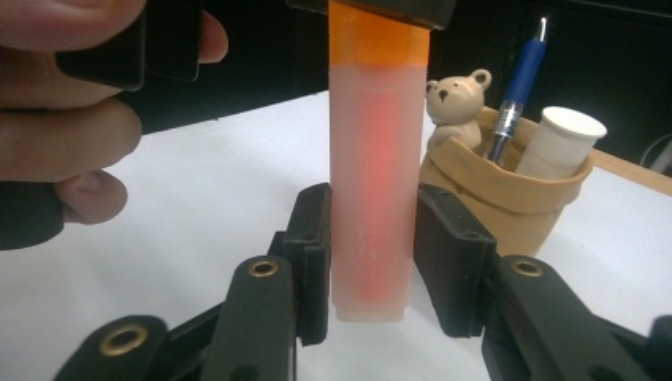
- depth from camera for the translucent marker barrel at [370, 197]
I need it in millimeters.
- About 85 mm.
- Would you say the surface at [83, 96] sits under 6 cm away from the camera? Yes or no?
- No
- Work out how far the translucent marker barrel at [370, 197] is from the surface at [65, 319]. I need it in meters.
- That's roughly 0.161 m.
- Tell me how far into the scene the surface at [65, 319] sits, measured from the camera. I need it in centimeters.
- Somewhere near 15.7 cm.
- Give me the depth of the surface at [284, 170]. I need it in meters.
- About 0.275 m from the camera.
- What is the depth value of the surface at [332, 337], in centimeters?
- Around 16.4 cm.
